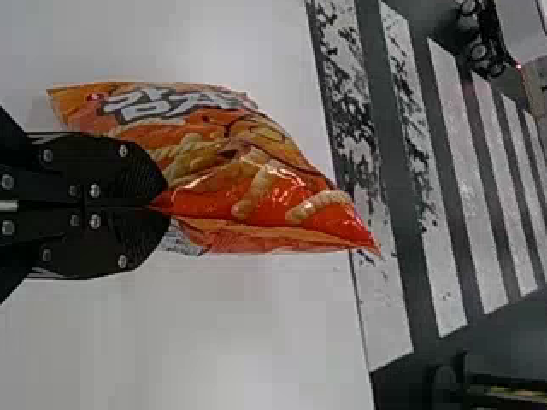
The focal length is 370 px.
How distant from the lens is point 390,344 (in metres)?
1.800

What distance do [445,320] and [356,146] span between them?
1.205 metres

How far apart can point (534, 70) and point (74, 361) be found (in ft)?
21.883

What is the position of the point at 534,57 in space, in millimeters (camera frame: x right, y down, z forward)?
(2560, -1454, 3535)

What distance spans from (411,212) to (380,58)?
100.9 cm

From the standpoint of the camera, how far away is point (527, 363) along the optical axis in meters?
2.965

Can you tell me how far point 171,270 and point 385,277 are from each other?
5.615ft

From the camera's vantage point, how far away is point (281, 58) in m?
0.515

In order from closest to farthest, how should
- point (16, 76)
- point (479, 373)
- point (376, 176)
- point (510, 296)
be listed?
point (16, 76)
point (376, 176)
point (479, 373)
point (510, 296)

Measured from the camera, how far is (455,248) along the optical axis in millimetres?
2526

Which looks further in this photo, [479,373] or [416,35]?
[416,35]

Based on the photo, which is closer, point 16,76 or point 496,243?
point 16,76

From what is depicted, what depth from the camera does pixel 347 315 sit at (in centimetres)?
49.2

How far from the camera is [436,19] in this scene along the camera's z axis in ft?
10.734

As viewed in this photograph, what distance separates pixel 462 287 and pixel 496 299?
60.0cm

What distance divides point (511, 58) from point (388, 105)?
2.263 metres

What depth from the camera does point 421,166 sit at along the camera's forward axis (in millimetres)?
2429

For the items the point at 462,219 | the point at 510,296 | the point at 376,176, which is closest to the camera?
the point at 376,176

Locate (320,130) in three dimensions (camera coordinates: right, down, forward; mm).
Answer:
(69, -108, 540)

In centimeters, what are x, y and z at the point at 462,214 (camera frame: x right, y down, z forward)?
(141.1, 7.1, 272.5)

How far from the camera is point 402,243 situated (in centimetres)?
207.1

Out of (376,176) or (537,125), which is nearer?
(376,176)

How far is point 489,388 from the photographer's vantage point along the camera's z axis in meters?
2.270
